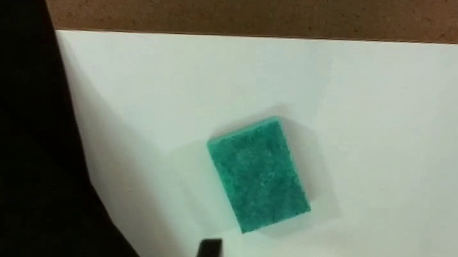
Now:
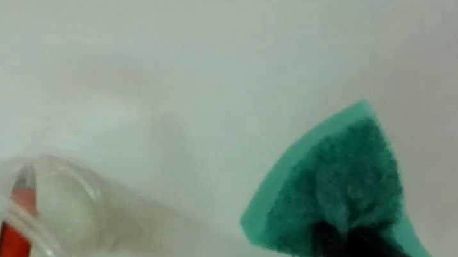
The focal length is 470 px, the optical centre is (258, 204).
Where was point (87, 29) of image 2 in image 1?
[309, 218]
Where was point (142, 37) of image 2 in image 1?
[337, 218]
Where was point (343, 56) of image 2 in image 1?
[437, 215]
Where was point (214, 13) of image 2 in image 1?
[373, 203]
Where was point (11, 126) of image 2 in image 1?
out of view
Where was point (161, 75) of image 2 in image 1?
[346, 234]
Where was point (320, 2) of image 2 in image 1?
[425, 193]
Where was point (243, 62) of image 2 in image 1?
[388, 223]
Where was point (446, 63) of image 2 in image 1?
out of view
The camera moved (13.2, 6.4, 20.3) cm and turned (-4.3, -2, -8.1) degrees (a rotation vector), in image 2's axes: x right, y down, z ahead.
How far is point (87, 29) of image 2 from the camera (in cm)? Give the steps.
Match in image 1: (309, 218)
Lens distortion: small
Without the rotation = (309, 218) rotated by (4.3, 2, 8.1) degrees = (326, 191)
Parallax in x = 326 − 87 = 239 px
Pixels from centre = 326 − 258 = 68 px
Depth = (focal length × move right − pixels from centre × move ahead) ÷ parallax = (470 × 13.2 − 68 × 20.3) ÷ 239 = (6204 − 1380.4) ÷ 239 = 4823.6 ÷ 239 = 20.2 cm
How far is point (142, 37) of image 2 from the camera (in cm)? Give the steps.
Match in image 1: (337, 218)
Lens distortion: small
Without the rotation = (337, 218) rotated by (4.3, 2, 8.1) degrees = (354, 195)
Parallax in x = 354 − 142 = 212 px
Pixels from centre = 354 − 258 = 96 px
Depth = (focal length × move right − pixels from centre × move ahead) ÷ parallax = (470 × 13.2 − 96 × 20.3) ÷ 212 = (6204 − 1948.8) ÷ 212 = 4255.2 ÷ 212 = 20.1 cm
